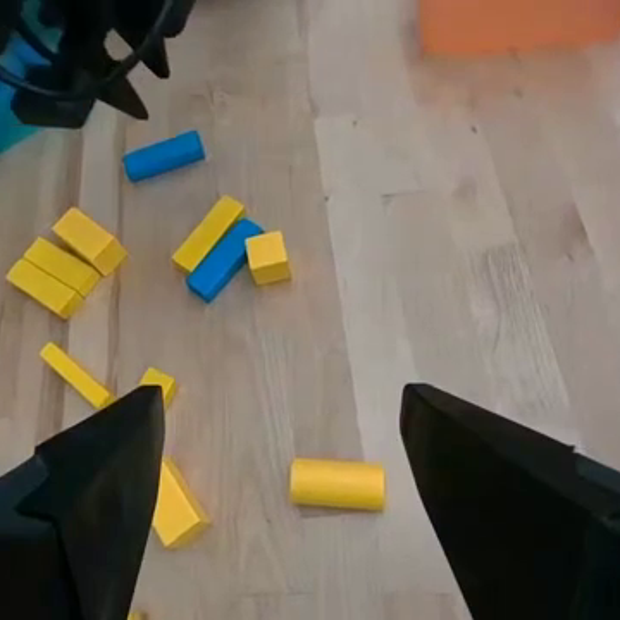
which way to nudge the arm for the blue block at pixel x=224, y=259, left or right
left
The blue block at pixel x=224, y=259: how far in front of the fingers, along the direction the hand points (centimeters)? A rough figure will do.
35
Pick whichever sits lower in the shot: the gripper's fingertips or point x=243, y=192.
The gripper's fingertips.
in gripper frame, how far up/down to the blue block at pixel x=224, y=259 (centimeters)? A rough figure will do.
7 down
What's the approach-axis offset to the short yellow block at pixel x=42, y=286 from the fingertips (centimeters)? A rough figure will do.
38
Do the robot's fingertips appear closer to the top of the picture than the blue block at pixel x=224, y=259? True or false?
False.
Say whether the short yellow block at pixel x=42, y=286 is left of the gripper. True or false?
True.
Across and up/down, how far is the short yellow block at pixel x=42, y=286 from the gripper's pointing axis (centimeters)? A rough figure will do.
18 left, 10 down
